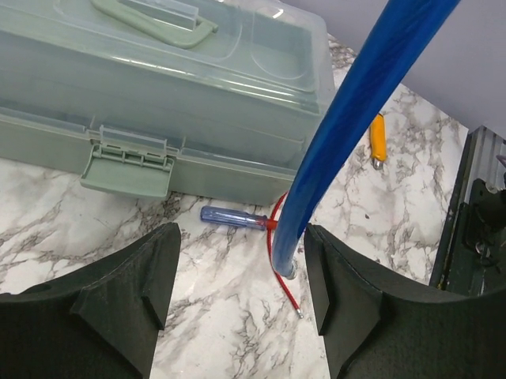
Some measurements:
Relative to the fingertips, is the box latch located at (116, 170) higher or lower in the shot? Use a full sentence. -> In the shot, the box latch located at (116, 170) appears higher than the fingertips.
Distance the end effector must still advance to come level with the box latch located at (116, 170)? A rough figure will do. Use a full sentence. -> The fingertips would come level with the box latch located at (116, 170) after a forward move of 16 centimetres.
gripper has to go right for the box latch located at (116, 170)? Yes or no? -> No.
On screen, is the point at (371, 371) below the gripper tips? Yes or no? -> Yes.
